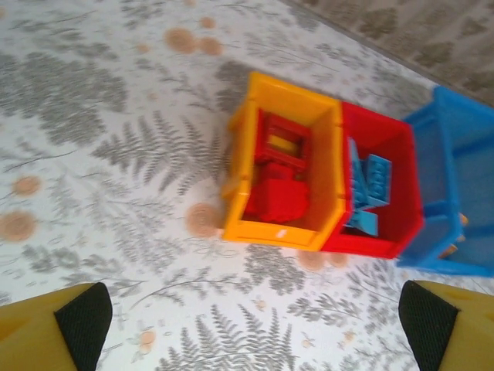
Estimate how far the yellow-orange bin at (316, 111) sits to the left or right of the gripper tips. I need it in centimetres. For the yellow-orange bin: 8.0 centimeters right.
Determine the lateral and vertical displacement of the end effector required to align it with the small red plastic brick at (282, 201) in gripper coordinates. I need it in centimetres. Go 3.3 centimeters right and 8.6 centimeters down.
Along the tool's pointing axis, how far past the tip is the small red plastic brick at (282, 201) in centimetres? 21.7 centimeters or so.
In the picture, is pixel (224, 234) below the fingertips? No.
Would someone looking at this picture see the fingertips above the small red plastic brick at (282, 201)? No.
